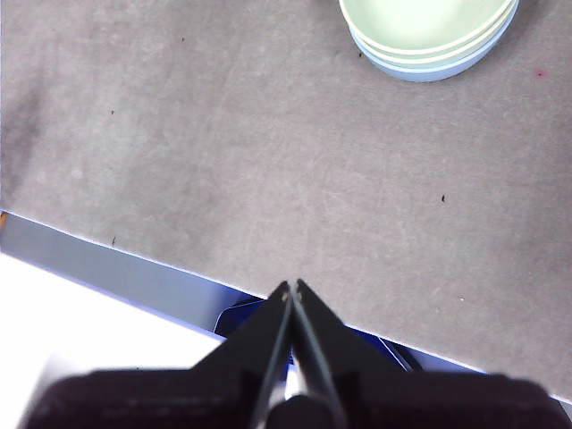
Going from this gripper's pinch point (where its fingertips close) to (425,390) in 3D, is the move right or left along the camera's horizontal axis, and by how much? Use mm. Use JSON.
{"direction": "right", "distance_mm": 18}

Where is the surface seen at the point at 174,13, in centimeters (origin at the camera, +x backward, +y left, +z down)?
(-49.1, 14.3, -24.2)

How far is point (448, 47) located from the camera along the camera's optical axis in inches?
11.57

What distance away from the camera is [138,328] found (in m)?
0.419

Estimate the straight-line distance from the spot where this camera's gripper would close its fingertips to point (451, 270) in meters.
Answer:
0.246

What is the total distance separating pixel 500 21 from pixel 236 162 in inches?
10.32

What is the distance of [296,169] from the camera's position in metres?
0.402

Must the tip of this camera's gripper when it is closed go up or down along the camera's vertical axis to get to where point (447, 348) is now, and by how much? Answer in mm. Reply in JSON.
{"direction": "down", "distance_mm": 84}

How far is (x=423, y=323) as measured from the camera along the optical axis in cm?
33.8

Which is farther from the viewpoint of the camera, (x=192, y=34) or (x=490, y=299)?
(x=192, y=34)

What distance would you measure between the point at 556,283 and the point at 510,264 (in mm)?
34

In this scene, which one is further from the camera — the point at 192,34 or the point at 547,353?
the point at 192,34

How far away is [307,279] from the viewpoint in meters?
0.377

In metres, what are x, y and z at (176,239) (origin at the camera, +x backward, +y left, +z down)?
(-0.429, 0.124, 0.029)

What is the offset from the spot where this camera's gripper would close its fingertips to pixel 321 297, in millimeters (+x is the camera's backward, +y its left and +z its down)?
(-236, -26, 51)

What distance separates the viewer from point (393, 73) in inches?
13.61

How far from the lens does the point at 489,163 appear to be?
0.345 m

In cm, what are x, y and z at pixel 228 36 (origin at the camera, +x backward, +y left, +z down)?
(-45.9, 7.3, -20.1)

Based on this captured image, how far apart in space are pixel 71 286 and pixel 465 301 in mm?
411

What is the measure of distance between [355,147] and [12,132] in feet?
1.519

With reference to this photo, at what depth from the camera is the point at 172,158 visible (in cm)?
45.1

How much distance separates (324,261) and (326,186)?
0.237 feet

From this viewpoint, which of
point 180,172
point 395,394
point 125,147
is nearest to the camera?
point 395,394

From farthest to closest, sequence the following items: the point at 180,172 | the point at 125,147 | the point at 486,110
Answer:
1. the point at 125,147
2. the point at 180,172
3. the point at 486,110

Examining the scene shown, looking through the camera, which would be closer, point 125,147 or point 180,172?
point 180,172

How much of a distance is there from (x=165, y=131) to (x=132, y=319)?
0.685 ft

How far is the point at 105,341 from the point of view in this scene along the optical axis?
428 mm
